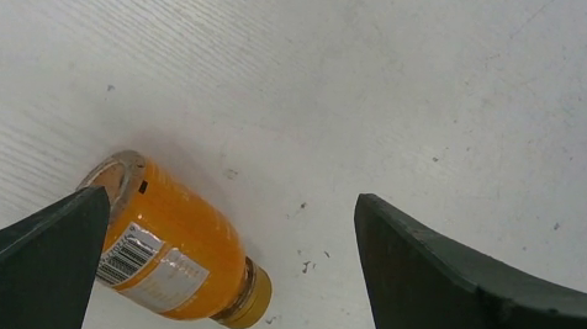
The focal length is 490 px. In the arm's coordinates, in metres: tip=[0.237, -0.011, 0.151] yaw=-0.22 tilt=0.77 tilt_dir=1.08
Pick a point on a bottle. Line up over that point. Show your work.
Bottle: pixel (172, 256)
Going straight down, the gripper lands at: (179, 140)
Offset right in the picture ~ -0.012 m
Offset up in the picture ~ -0.046 m
Picture right, in the arm's axes = (cos(yaw), sin(yaw)) = (cos(-0.22), sin(-0.22)) = (0.976, -0.218)
Picture up, in the arm's axes = (-sin(yaw), cos(yaw)) = (0.218, 0.976)
Move = offset right * picture right + offset up * picture up = -0.012 * (0.976, -0.218) + (-0.046) * (0.218, 0.976) = (-0.022, -0.042) m
Goal = tip + move = (0.237, -0.011) + (-0.022, -0.042) = (0.215, -0.053) m
Distance to move = sqrt((-0.022)**2 + (-0.042)**2) = 0.047 m
Lined up before the move (within 0.02 m)? 0.047 >= 0.02, so no
